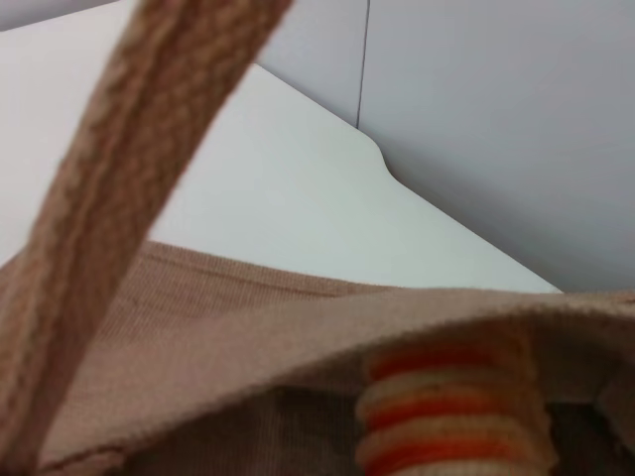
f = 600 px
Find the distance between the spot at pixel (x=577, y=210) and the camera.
Close to 0.385 meters.
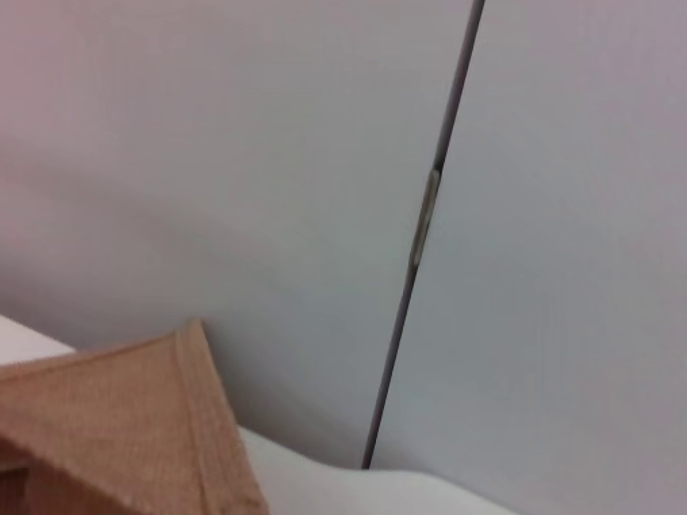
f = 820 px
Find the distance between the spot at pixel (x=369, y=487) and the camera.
Close to 0.386 meters.
